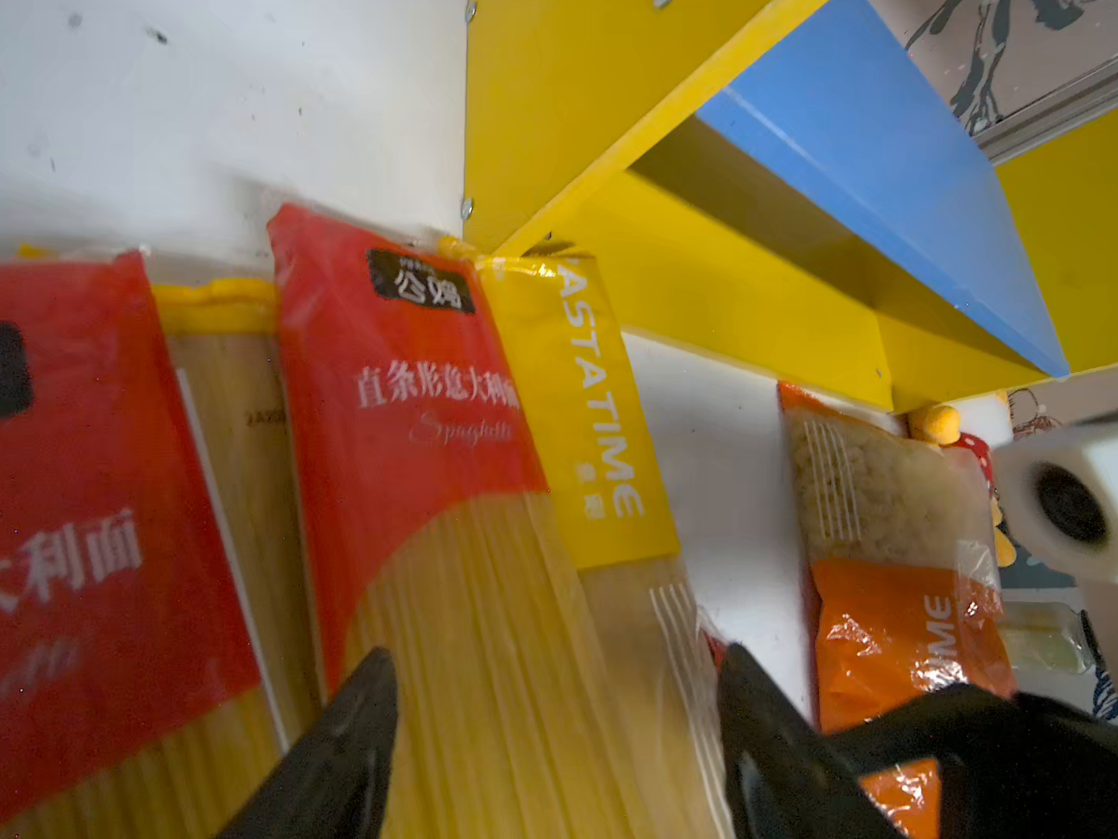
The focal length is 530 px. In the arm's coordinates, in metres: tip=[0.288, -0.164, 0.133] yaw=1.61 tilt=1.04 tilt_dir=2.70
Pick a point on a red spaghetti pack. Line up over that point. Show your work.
Red spaghetti pack: pixel (408, 430)
Where the gripper would land: (431, 656)
Gap right in the picture ≈ -0.008 m
Gap up in the picture ≈ 0.053 m
Picture right, in the arm's axes = (cos(yaw), sin(yaw)) = (cos(1.61), sin(1.61)) = (-0.039, 0.999)
Picture up, in the arm's axes = (-sin(yaw), cos(yaw)) = (-0.999, -0.039)
Move = gap right · picture right + gap up · picture up = -0.008 · (-0.039, 0.999) + 0.053 · (-0.999, -0.039) = (-0.053, -0.010) m
Goal = tip + move = (0.288, -0.164) + (-0.053, -0.010) = (0.235, -0.174) m
Length of the move = √((-0.053)² + (-0.010)²) = 0.054 m
Lined up before moving (within 0.02 m)? 0.054 ≥ 0.02, so no
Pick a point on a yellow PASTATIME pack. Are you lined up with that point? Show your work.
Yellow PASTATIME pack: pixel (587, 412)
Where the gripper would land: (431, 656)
Gap right in the picture ≈ 0.080 m
Gap up in the picture ≈ 0.082 m
Picture right, in the arm's axes = (cos(yaw), sin(yaw)) = (cos(1.61), sin(1.61)) = (-0.039, 0.999)
Picture up, in the arm's axes = (-sin(yaw), cos(yaw)) = (-0.999, -0.039)
Move = gap right · picture right + gap up · picture up = 0.080 · (-0.039, 0.999) + 0.082 · (-0.999, -0.039) = (-0.085, 0.077) m
Goal = tip + move = (0.288, -0.164) + (-0.085, 0.077) = (0.203, -0.087) m
Length of the move = √((-0.085)² + 0.077²) = 0.115 m
Lined up (within 0.02 m)? 0.115 ≥ 0.02, so no
